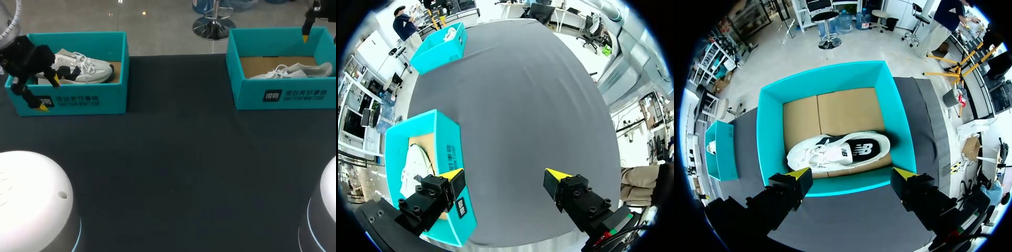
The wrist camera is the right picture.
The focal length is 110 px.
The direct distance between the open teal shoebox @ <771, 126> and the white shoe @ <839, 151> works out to 8.9 inches.
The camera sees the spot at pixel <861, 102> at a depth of 14.5 inches.
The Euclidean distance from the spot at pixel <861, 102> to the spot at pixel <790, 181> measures 13.2 inches.
